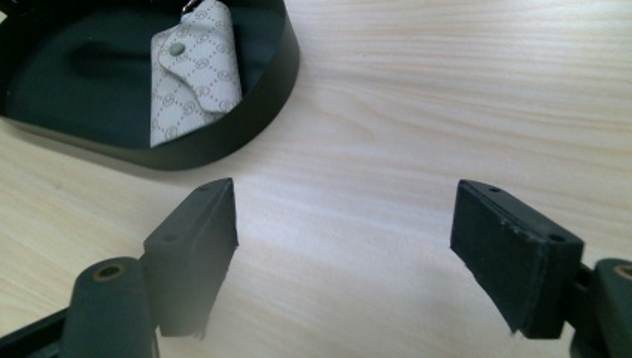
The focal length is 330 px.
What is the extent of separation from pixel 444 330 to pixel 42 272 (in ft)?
0.756

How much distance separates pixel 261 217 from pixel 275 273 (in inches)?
1.25

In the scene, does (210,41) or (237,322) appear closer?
(237,322)

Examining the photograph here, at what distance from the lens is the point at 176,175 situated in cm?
20.4

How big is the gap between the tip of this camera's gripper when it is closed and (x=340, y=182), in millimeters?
61

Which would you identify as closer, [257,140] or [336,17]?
[257,140]

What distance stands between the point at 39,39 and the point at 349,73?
318 millimetres

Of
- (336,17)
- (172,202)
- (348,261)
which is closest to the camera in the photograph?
(348,261)

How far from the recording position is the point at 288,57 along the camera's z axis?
0.646 feet

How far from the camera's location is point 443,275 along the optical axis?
0.141 meters

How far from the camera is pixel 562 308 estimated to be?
6.6 cm

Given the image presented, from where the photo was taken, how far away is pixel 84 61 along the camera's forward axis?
282mm

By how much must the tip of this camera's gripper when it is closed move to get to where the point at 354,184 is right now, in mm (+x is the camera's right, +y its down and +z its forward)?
(11, -4, 59)

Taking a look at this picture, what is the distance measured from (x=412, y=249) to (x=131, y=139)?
199 millimetres

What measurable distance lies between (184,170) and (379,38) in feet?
0.496

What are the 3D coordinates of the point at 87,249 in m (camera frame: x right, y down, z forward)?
(-0.139, 0.044, 0.196)

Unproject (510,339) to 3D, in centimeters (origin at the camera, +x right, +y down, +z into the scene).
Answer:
(7.7, 6.3, 12.7)

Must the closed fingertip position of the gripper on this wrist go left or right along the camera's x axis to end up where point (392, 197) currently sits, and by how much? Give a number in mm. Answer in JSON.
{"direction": "right", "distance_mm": 30}

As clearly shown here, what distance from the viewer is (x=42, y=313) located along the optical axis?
0.607 ft

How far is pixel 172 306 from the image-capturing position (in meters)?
0.068

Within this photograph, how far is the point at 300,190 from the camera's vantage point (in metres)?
0.177

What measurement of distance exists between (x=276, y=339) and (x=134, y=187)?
13.4 centimetres

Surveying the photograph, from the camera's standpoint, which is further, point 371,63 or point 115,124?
point 115,124

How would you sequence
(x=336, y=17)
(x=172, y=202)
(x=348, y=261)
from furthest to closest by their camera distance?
(x=336, y=17) → (x=172, y=202) → (x=348, y=261)

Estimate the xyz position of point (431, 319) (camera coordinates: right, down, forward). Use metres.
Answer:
(0.049, 0.060, 0.136)

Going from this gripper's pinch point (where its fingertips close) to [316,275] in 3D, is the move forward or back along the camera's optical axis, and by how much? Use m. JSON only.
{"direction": "forward", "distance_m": 0.044}

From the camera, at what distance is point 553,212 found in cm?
14.2
